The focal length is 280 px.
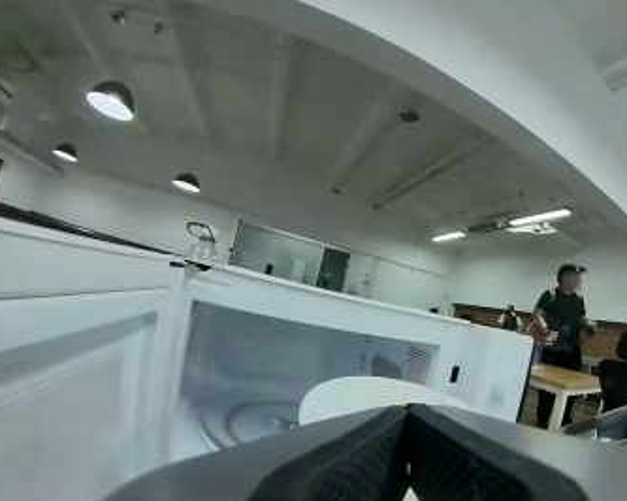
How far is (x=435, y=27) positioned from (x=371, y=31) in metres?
0.41

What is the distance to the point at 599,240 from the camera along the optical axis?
3133mm

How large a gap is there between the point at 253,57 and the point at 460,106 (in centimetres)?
314.0

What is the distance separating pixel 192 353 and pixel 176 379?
8.29 inches

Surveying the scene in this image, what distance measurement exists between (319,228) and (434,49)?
4925 mm

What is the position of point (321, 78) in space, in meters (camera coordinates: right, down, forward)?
(-0.001, -2.217, 3.437)

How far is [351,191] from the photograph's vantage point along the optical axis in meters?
6.17

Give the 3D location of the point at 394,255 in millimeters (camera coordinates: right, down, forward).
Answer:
(1755, 101, 6062)

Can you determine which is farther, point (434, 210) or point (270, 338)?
point (434, 210)

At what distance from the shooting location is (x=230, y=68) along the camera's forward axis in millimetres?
3732

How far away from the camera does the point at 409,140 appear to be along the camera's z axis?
3928 mm

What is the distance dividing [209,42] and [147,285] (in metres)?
4.29

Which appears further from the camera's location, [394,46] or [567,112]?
[567,112]

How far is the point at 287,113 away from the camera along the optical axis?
14.604 feet

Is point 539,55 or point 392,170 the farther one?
point 392,170

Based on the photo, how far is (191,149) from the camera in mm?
5855

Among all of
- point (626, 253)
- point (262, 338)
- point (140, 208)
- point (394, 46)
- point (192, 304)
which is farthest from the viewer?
point (140, 208)

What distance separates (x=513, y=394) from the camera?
0.938 feet

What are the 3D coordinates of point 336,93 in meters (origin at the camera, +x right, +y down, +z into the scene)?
(0.215, -2.121, 3.617)

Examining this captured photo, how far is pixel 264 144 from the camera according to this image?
18.462 ft

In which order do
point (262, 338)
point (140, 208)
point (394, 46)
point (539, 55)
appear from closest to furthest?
1. point (262, 338)
2. point (394, 46)
3. point (539, 55)
4. point (140, 208)

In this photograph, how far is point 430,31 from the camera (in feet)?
3.86

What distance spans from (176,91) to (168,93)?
215 millimetres
